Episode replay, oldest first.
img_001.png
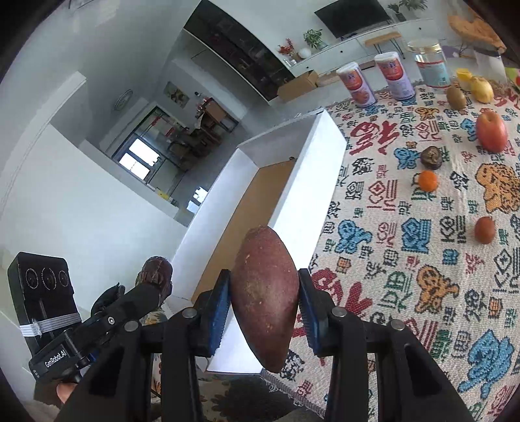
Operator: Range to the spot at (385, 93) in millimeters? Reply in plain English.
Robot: From where the picture was taken, the spot at (385, 93) is about 383 mm away.
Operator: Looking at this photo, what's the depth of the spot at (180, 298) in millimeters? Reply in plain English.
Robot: In camera coordinates, the spot at (180, 298) has a depth of 458 mm.
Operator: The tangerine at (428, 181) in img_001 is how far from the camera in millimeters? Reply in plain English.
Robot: The camera's distance to the tangerine at (428, 181) in img_001 comes out to 202 mm.
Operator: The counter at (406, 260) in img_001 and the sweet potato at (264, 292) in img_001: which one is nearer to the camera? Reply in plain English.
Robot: Of the sweet potato at (264, 292) in img_001 and the counter at (406, 260) in img_001, the one nearer the lens is the sweet potato.
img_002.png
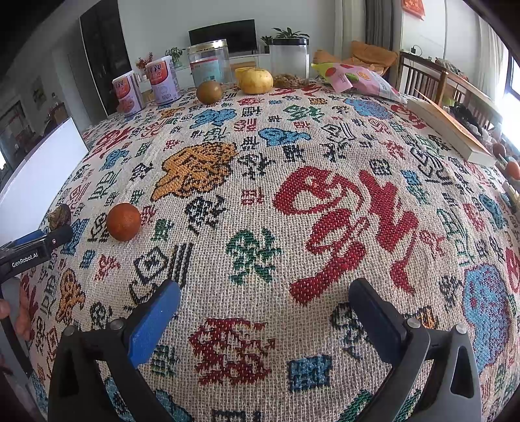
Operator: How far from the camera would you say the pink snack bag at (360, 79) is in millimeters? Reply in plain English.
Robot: In camera coordinates, the pink snack bag at (360, 79) has a depth of 292 mm.
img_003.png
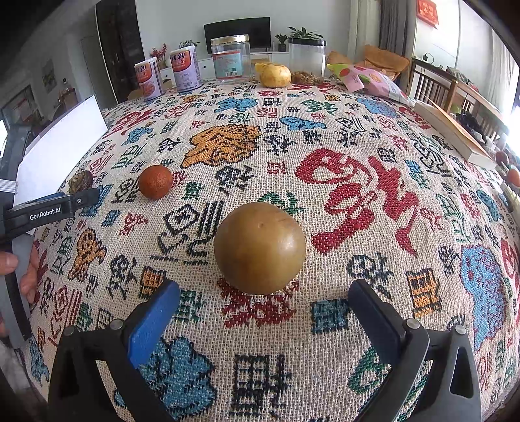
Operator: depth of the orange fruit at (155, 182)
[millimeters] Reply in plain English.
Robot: The depth of the orange fruit at (155, 182) is 146 mm.
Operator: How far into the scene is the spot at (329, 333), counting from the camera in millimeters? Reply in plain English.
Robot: The camera's distance to the spot at (329, 333) comes out to 95 mm.
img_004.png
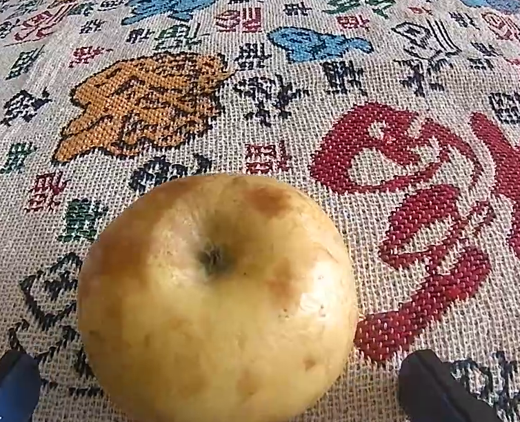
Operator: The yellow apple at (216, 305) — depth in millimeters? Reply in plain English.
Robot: The z-distance from the camera to the yellow apple at (216, 305) is 81 mm.
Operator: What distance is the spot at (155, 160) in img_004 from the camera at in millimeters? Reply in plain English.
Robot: The distance from the camera to the spot at (155, 160) in img_004 is 176 mm.
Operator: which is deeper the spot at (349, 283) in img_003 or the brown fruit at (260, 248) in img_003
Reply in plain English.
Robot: Comparing the brown fruit at (260, 248) in img_003 and the spot at (349, 283) in img_003, the more distant object is the spot at (349, 283) in img_003.
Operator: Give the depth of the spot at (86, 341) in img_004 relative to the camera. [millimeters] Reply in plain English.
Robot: The z-distance from the camera to the spot at (86, 341) in img_004 is 83 mm.
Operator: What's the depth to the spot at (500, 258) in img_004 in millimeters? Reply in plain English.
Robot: The camera's distance to the spot at (500, 258) in img_004 comes out to 135 mm.
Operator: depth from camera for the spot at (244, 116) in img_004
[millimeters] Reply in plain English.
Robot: The spot at (244, 116) in img_004 appears at a camera distance of 190 mm.
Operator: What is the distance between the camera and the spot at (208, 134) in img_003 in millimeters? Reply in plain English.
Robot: The spot at (208, 134) in img_003 has a depth from the camera of 225 mm.
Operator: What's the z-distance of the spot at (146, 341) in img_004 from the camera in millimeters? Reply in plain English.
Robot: From the look of it, the spot at (146, 341) in img_004 is 76 mm from the camera.
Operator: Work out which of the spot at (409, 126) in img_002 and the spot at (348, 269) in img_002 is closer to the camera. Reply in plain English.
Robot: Between the spot at (409, 126) in img_002 and the spot at (348, 269) in img_002, the one that comes first in depth is the spot at (348, 269) in img_002.
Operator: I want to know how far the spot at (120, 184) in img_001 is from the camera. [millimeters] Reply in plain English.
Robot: The estimated depth of the spot at (120, 184) in img_001 from the camera is 1571 mm.
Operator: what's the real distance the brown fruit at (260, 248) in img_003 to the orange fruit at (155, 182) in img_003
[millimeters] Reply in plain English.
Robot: The orange fruit at (155, 182) in img_003 lies at a distance from the brown fruit at (260, 248) in img_003 of about 116 mm.
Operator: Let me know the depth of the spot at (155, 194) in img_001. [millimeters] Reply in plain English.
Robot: The depth of the spot at (155, 194) in img_001 is 3063 mm.
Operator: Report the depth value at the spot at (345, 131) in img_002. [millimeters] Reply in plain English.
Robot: Along the camera's viewing axis, the spot at (345, 131) in img_002 is 219 mm out.
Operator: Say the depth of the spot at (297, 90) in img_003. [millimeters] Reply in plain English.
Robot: The spot at (297, 90) in img_003 appears at a camera distance of 334 mm.
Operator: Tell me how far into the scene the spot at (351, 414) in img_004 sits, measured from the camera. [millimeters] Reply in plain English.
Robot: The estimated depth of the spot at (351, 414) in img_004 from the camera is 106 mm.
